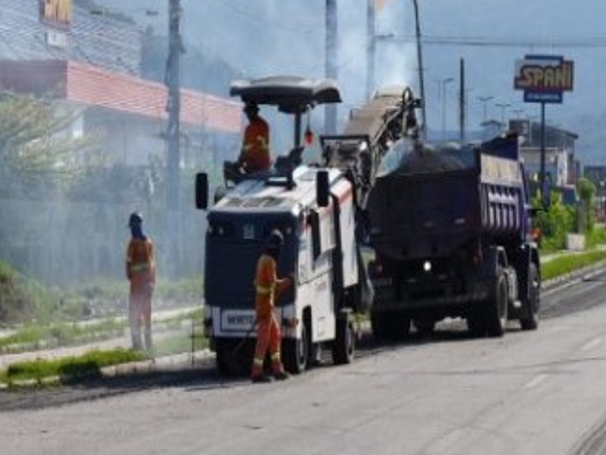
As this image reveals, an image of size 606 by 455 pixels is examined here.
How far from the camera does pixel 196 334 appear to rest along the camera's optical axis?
35176mm

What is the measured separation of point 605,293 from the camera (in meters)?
54.0

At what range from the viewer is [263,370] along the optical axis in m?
26.7

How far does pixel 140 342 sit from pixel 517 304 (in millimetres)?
8935

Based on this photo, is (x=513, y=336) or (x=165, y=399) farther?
(x=513, y=336)

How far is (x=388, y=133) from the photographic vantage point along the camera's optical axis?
34.5m

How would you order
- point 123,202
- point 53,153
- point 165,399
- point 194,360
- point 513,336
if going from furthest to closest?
1. point 53,153
2. point 123,202
3. point 513,336
4. point 194,360
5. point 165,399

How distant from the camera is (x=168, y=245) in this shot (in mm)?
52721

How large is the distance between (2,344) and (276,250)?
7.20 m

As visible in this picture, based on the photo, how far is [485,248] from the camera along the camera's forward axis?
35.0 meters

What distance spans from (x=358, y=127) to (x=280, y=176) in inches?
185

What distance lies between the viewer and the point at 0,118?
72837 millimetres

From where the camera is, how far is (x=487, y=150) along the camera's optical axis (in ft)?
118

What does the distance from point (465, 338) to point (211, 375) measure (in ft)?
30.6

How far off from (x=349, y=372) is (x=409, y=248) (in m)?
6.86

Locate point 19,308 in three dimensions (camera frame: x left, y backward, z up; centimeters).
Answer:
(523, -3926, -150)

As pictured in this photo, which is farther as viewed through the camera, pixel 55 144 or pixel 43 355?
pixel 55 144

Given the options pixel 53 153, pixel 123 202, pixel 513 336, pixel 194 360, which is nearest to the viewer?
pixel 194 360

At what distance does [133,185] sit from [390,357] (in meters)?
47.6

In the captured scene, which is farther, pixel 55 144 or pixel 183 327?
pixel 55 144

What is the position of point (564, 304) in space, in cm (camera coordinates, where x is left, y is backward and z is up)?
(-601, -4868, -178)

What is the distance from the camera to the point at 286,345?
90.6ft

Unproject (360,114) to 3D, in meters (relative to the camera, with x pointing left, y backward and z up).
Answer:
(-0.93, -33.96, 1.81)
